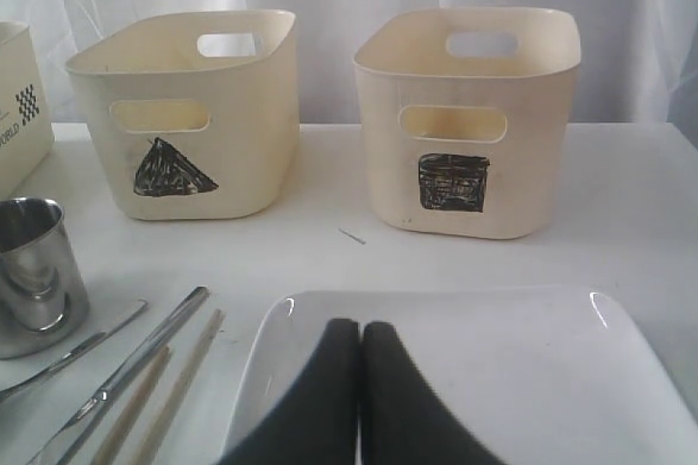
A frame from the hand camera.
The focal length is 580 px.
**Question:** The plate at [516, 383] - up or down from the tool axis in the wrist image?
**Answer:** down

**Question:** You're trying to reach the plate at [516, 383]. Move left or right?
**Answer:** right

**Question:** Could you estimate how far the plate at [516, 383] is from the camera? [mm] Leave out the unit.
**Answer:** 368

